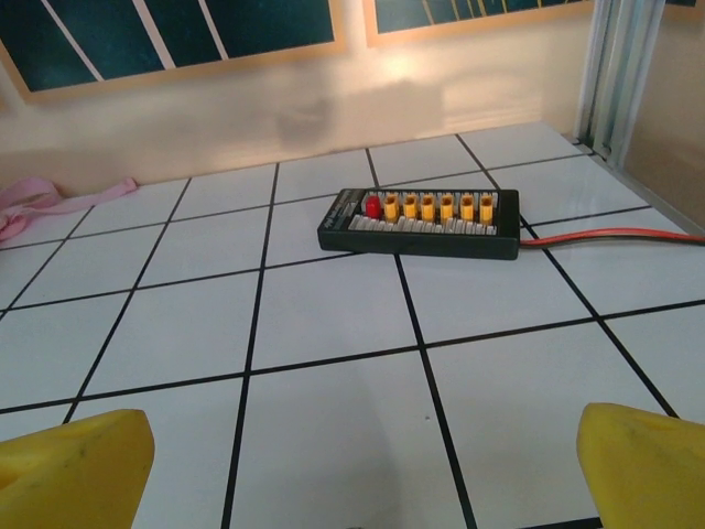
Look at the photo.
distance from the spot at (407, 130) to the black board at (419, 220) (centimetres): 20
estimated depth of the black board at (419, 220) (centimetres): 32
the pink strap at (55, 198) to the spot at (351, 64) straight line (centimetres): 36
